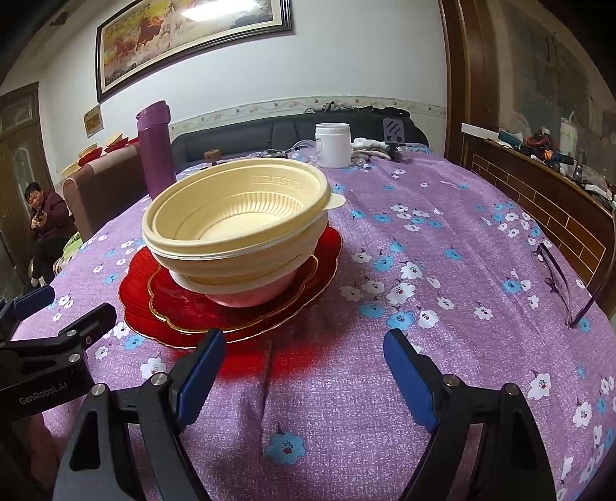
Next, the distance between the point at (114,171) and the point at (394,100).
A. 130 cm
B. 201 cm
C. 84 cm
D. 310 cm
B
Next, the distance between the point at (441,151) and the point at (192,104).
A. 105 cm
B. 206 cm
B
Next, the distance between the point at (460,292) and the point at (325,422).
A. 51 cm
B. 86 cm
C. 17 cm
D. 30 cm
C
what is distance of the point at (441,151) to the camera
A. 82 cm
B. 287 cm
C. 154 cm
C
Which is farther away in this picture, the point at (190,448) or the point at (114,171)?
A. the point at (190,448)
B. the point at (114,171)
B
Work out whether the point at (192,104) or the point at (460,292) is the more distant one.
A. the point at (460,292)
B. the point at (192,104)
B
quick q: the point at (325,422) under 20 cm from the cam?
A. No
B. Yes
B
